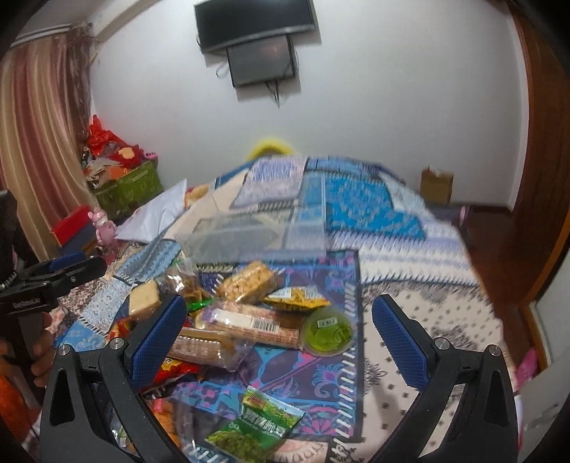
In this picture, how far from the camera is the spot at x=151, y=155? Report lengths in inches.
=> Approx. 59.4in
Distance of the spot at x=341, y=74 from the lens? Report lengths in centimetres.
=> Approx. 101.7cm
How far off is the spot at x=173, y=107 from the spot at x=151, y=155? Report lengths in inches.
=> Approx. 17.9in
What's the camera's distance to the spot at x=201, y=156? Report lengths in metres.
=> Approx. 1.516m
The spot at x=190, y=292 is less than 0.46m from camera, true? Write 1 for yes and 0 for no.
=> 1
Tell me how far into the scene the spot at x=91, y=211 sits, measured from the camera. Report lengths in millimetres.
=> Approx. 847mm
